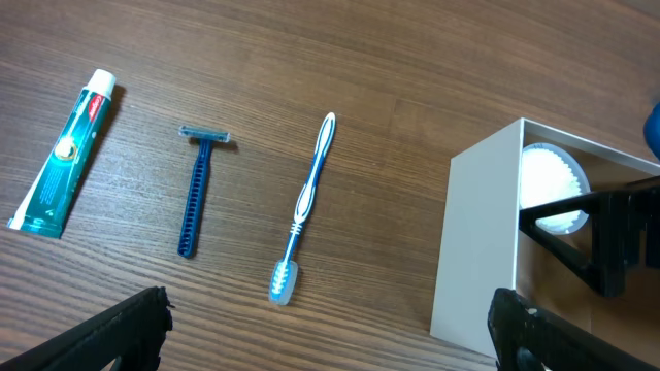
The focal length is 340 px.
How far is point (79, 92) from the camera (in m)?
0.297
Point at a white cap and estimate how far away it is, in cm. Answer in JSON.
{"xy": [101, 81], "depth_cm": 28.4}
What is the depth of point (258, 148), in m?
0.319
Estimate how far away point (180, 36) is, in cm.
33.2
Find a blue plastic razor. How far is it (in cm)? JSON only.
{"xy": [207, 135], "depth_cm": 29.6}
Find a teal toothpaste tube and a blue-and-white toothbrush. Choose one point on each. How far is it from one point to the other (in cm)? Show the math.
Teal toothpaste tube: at (39, 216), depth ≈ 25.9 cm
Blue-and-white toothbrush: at (285, 272), depth ≈ 27.6 cm
Gap in the image plane ≈ 19.6 cm
Depth gap = 27.6 − 25.9 = 1.7 cm
Total distance = √(gap in the image plane² + depth gap²) = √(19.6² + 1.7²) = 19.7 cm
